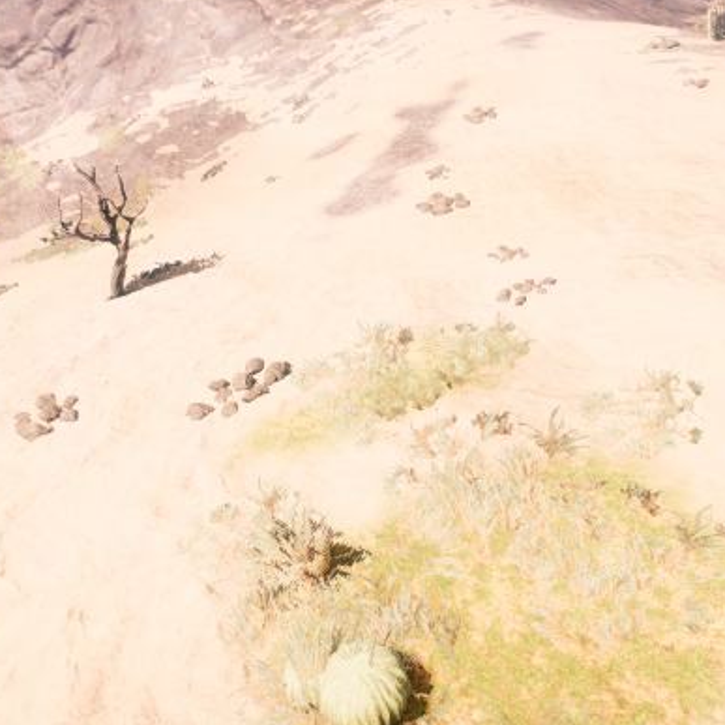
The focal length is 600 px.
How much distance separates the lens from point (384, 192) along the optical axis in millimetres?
9814

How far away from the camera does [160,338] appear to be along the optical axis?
6489 mm

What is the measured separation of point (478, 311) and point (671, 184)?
346 cm

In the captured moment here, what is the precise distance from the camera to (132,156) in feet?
54.5

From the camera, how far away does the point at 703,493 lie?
2.95 m

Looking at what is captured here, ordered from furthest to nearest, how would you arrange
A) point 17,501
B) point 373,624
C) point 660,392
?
point 17,501
point 660,392
point 373,624

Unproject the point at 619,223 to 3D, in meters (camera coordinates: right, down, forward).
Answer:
(2.58, -1.44, 6.27)

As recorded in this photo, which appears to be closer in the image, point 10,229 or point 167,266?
point 167,266

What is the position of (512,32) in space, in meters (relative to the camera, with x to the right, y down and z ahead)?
(3.78, -8.46, 15.05)

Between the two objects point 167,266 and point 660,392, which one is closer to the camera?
point 660,392

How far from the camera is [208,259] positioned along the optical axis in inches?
364

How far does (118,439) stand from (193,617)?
2.14m

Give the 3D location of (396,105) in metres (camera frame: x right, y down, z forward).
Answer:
(0.75, -5.98, 13.54)

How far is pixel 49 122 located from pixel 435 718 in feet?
83.2

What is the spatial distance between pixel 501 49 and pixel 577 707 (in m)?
15.2

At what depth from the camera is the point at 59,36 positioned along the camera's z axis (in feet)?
73.7

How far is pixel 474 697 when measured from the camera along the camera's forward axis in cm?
232

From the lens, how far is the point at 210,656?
8.87 feet

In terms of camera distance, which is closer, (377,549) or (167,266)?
(377,549)

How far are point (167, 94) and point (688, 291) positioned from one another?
18671mm

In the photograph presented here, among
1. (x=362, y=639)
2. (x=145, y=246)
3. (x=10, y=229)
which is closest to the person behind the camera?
(x=362, y=639)

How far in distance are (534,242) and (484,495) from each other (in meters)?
3.98

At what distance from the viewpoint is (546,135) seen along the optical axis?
990 cm
